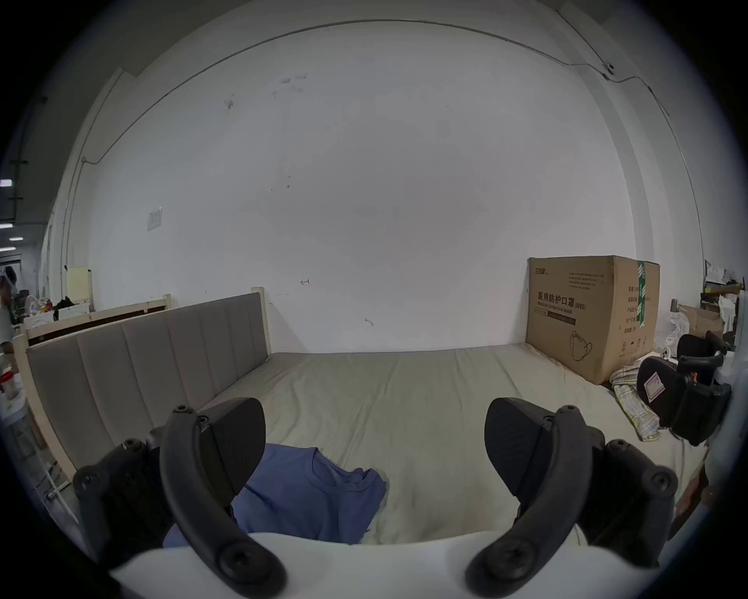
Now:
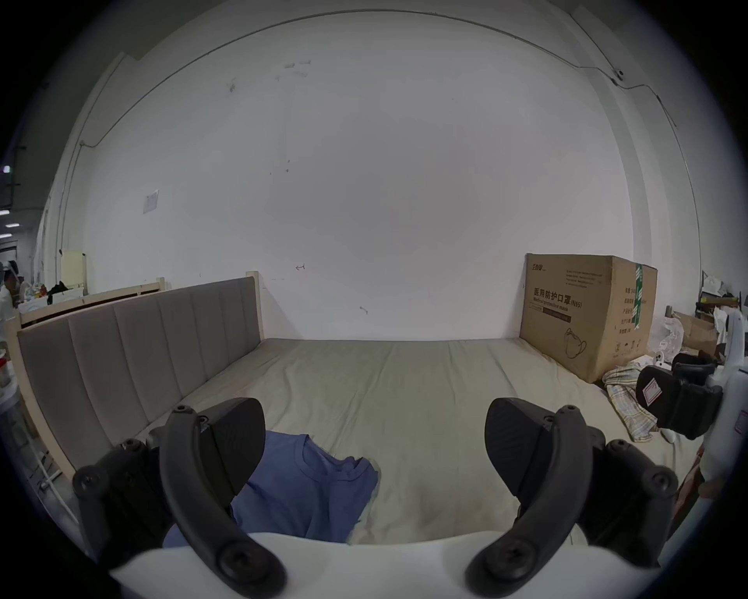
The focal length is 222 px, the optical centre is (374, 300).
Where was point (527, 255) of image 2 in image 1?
[530, 260]
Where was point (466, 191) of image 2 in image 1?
[465, 199]
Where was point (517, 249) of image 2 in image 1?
[518, 254]
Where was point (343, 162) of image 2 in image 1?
[343, 176]
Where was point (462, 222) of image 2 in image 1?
[463, 230]
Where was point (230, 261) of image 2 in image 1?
[235, 277]
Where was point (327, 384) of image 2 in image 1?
[335, 397]
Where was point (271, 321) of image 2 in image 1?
[278, 336]
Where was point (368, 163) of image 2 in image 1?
[367, 176]
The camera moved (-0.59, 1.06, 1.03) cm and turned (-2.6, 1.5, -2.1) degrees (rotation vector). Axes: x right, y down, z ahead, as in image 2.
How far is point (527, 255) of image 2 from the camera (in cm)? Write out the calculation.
In image 1: (530, 260)
Lens distortion: too large to triangulate
Depth: about 105.4 cm
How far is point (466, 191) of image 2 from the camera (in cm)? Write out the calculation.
In image 1: (465, 199)
Lens distortion: too large to triangulate
Depth: about 100.2 cm
